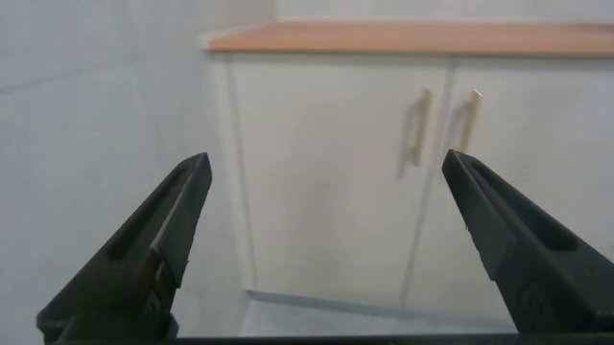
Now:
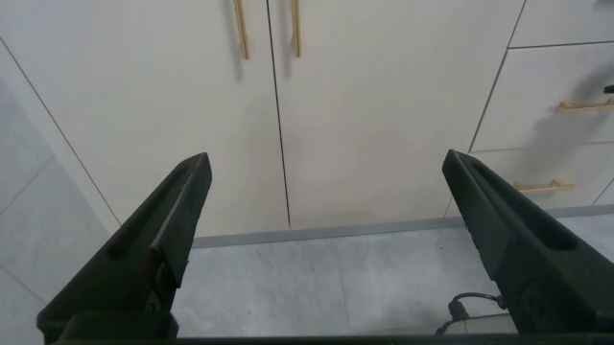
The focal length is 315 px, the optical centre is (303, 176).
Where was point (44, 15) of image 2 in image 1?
[273, 121]
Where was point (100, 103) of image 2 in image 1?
[283, 182]
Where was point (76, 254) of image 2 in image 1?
[224, 299]
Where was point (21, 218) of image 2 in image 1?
[207, 264]
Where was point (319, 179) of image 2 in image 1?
[441, 269]
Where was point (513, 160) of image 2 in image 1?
out of view
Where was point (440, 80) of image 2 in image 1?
[579, 203]
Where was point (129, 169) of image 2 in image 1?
[282, 234]
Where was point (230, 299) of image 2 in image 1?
out of view
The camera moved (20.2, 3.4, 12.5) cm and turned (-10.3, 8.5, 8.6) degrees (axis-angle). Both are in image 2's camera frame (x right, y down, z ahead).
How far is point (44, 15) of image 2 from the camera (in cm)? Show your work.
Same point in image 1: (273, 121)
Lens distortion: small
Corrected for the turn = (273, 121) rotated by (10.3, -8.5, -8.6) degrees = (209, 67)
Disparity in x = 209 − 44 = 165 px
Pixels from centre = 209 − 303 = -94 px
Depth = (focal length × move right − pixels from centre × move ahead) ÷ disparity = (315 × 20.2 − (-94) × 12.5) ÷ 165 = (6363 − (-1175)) ÷ 165 = 7538 ÷ 165 = 45.7 cm
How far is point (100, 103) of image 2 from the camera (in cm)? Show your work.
Same point in image 1: (283, 182)
Lens distortion: small
Corrected for the turn = (283, 182) rotated by (10.3, -8.5, -8.6) degrees = (232, 131)
Disparity in x = 232 − 100 = 132 px
Pixels from centre = 232 − 303 = -71 px
Depth = (focal length × move right − pixels from centre × move ahead) ÷ disparity = (315 × 20.2 − (-71) × 12.5) ÷ 132 = (6363 − (-887.5)) ÷ 132 = 7250.5 ÷ 132 = 54.9 cm
